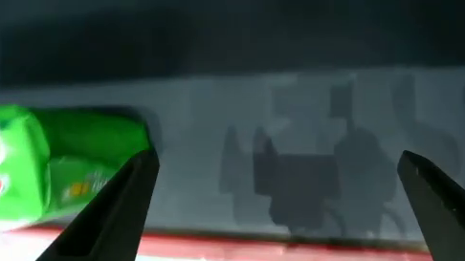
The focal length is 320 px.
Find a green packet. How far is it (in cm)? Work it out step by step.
Location: (37, 159)
Edges: (50, 112), (50, 219)
Apparent size = 219 - 112 = 107 px
Real size ≈ 6.2 cm
Distance = focal length × real size / apparent size = 320 × 6.2 / 107 = 18.5 cm
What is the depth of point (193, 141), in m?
0.261
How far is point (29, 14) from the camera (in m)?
0.303
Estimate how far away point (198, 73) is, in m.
0.270
